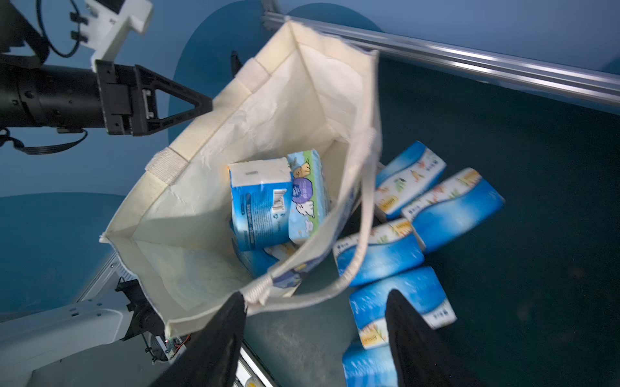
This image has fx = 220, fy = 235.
The approach-axis offset between the TCP and the pale teal cartoon pack at (307,197) is 0.226 m.
